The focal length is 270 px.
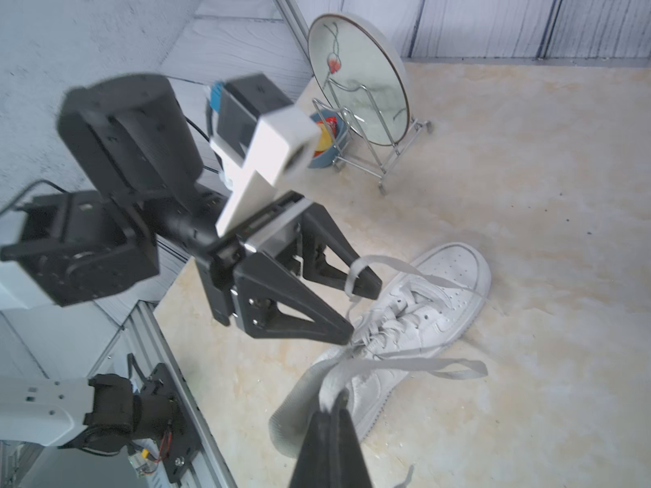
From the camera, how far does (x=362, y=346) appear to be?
25.6 cm

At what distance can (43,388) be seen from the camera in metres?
0.328

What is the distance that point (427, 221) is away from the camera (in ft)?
1.247

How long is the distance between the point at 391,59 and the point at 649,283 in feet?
1.060

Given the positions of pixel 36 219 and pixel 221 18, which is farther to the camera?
pixel 221 18

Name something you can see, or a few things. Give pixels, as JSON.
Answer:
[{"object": "looped lace", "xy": [354, 275]}]

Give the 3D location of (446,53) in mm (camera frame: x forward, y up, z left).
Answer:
(498, 311, -214)

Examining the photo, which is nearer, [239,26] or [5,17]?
[5,17]

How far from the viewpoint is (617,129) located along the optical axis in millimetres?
310

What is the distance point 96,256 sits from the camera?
0.204 m

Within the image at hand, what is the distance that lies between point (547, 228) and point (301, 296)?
0.989 ft

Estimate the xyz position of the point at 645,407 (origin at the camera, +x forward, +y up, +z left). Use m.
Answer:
(0.215, -0.126, -0.266)

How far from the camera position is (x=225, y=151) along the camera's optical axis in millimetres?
159

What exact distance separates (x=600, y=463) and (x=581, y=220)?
0.700 feet

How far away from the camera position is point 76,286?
213mm

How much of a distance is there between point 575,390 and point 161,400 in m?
0.560

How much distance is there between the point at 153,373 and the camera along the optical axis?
1.714 feet

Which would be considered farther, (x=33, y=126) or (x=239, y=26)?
(x=239, y=26)
